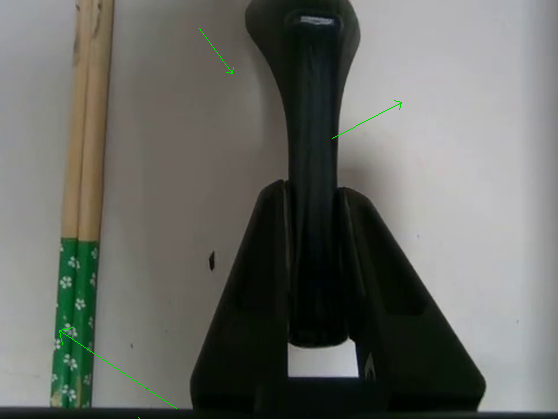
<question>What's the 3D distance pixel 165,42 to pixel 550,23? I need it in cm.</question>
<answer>16.2</answer>
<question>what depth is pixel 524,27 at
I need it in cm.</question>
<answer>15.6</answer>
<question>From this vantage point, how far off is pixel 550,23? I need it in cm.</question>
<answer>15.7</answer>
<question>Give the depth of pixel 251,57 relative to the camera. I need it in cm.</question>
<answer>15.7</answer>
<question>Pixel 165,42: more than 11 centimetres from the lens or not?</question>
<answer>yes</answer>
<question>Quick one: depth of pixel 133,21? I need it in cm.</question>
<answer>15.7</answer>
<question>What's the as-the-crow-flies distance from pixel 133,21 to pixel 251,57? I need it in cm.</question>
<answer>5.1</answer>
